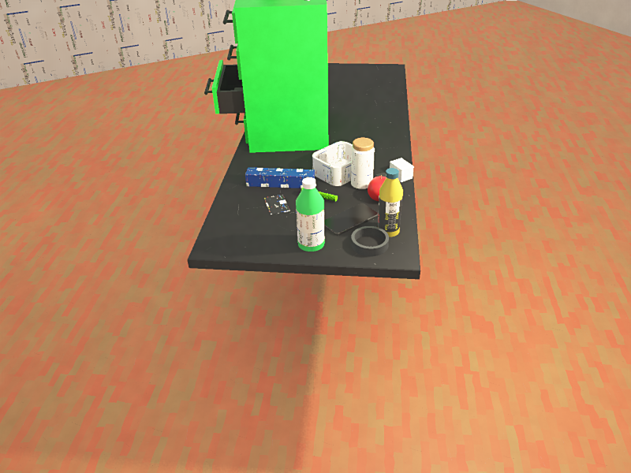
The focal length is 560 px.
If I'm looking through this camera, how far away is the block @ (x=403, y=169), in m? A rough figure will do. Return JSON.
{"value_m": 1.6}
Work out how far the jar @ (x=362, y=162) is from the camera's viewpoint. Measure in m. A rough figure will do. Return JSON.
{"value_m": 1.5}
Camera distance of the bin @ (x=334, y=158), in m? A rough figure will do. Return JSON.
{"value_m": 1.7}
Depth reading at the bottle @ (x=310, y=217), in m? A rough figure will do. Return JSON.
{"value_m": 1.3}
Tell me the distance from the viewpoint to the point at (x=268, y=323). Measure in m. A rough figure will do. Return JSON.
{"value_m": 2.0}
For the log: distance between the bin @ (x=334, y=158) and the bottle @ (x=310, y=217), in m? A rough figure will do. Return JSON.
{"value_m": 0.5}
